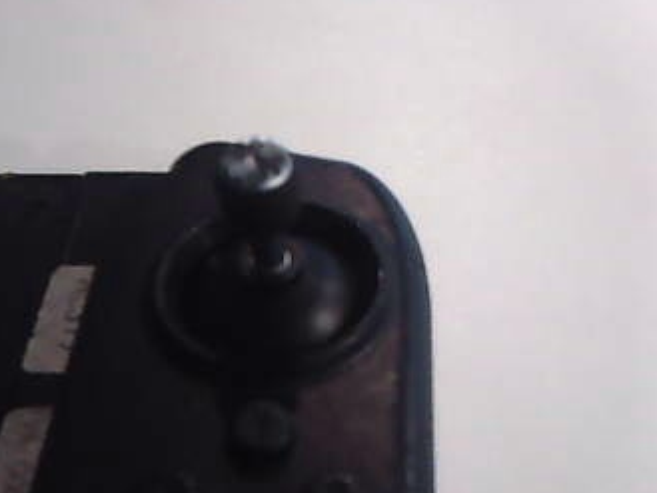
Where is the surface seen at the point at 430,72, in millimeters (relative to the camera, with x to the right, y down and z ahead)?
(22, -36, 197)

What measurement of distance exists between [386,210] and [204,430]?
4.1 cm

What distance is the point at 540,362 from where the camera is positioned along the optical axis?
0.150 meters

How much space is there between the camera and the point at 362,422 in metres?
0.099

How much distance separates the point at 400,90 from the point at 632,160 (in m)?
0.049

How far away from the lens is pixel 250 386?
4.07 inches

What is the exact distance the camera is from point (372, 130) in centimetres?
18.7

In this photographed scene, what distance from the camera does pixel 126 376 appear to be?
0.106 meters

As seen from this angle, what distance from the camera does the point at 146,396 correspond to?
104 millimetres

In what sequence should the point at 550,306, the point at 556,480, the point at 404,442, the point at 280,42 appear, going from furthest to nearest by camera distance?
the point at 280,42 > the point at 550,306 > the point at 556,480 > the point at 404,442

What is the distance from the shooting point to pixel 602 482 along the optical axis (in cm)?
13.6

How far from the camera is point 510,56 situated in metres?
0.199

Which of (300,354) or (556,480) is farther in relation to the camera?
(556,480)

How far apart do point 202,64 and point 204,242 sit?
0.095m

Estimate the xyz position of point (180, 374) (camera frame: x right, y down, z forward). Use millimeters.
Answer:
(-17, 15, 105)

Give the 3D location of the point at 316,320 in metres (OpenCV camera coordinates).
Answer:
(-0.001, 0.009, 0.107)

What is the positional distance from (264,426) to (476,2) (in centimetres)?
14.0

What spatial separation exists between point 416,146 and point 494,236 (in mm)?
27

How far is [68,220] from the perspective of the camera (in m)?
0.142

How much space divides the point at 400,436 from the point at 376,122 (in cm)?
10.2

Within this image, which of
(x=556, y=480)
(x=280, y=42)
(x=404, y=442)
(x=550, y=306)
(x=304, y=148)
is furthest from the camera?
(x=280, y=42)

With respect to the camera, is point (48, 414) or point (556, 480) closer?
point (48, 414)

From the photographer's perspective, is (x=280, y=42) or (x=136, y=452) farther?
(x=280, y=42)
